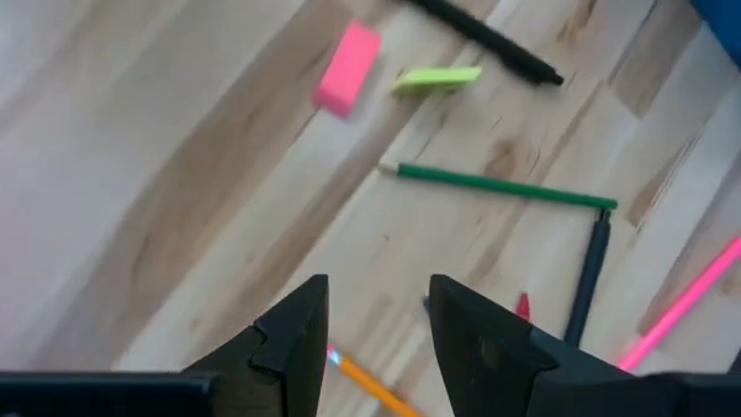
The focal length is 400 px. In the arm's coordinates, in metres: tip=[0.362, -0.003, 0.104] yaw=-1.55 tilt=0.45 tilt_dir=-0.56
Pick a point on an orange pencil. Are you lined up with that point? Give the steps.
Orange pencil: at (386, 397)
Spot straight below the gripper: (313, 264)
Gap right in the picture ≈ 0.042 m
Gap up in the picture ≈ -0.079 m
Picture right, in the arm's axes = (cos(yaw), sin(yaw)) = (cos(-1.55), sin(-1.55)) = (0.021, -1.000)
Picture up, in the arm's axes = (-sin(yaw), cos(yaw)) = (1.000, 0.021)
Move = gap right * picture right + gap up * picture up = 0.042 * (0.021, -1.000) + (-0.079) * (1.000, 0.021) = (-0.078, -0.044) m
Goal = tip + move = (0.362, -0.003) + (-0.078, -0.044) = (0.284, -0.047) m
Length of the move = sqrt((-0.078)^2 + (-0.044)^2) = 0.090 m
Lined up (within 0.02 m)? 0.090 >= 0.02, so no
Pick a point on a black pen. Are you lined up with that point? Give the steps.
Black pen: at (485, 38)
Spot straight below the gripper: (313, 264)
Gap right in the picture ≈ 0.105 m
Gap up in the picture ≈ 0.138 m
Picture right, in the arm's axes = (cos(yaw), sin(yaw)) = (cos(-1.55), sin(-1.55)) = (0.021, -1.000)
Picture up, in the arm's axes = (-sin(yaw), cos(yaw)) = (1.000, 0.021)
Move = gap right * picture right + gap up * picture up = 0.105 * (0.021, -1.000) + 0.138 * (1.000, 0.021) = (0.140, -0.102) m
Goal = tip + move = (0.362, -0.003) + (0.140, -0.102) = (0.502, -0.105) m
Length of the move = sqrt(0.140^2 + (-0.102)^2) = 0.173 m
Lined up (within 0.02 m)? 0.173 >= 0.02, so no
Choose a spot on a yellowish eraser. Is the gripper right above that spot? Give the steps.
Yellowish eraser: at (435, 77)
Spot straight below the gripper: (313, 264)
Gap right in the picture ≈ 0.065 m
Gap up in the picture ≈ 0.105 m
Picture right, in the arm's axes = (cos(yaw), sin(yaw)) = (cos(-1.55), sin(-1.55)) = (0.021, -1.000)
Picture up, in the arm's axes = (-sin(yaw), cos(yaw)) = (1.000, 0.021)
Move = gap right * picture right + gap up * picture up = 0.065 * (0.021, -1.000) + 0.105 * (1.000, 0.021) = (0.106, -0.063) m
Goal = tip + move = (0.362, -0.003) + (0.106, -0.063) = (0.468, -0.066) m
Length of the move = sqrt(0.106^2 + (-0.063)^2) = 0.123 m
Lined up (within 0.02 m)? 0.123 >= 0.02, so no
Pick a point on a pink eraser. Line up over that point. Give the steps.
Pink eraser: at (347, 67)
Spot straight below the gripper: (313, 264)
Gap right in the picture ≈ 0.017 m
Gap up in the picture ≈ 0.111 m
Picture right, in the arm's axes = (cos(yaw), sin(yaw)) = (cos(-1.55), sin(-1.55)) = (0.021, -1.000)
Picture up, in the arm's axes = (-sin(yaw), cos(yaw)) = (1.000, 0.021)
Move = gap right * picture right + gap up * picture up = 0.017 * (0.021, -1.000) + 0.111 * (1.000, 0.021) = (0.111, -0.015) m
Goal = tip + move = (0.362, -0.003) + (0.111, -0.015) = (0.473, -0.018) m
Length of the move = sqrt(0.111^2 + (-0.015)^2) = 0.112 m
Lined up before the move (within 0.02 m)? 0.112 >= 0.02, so no
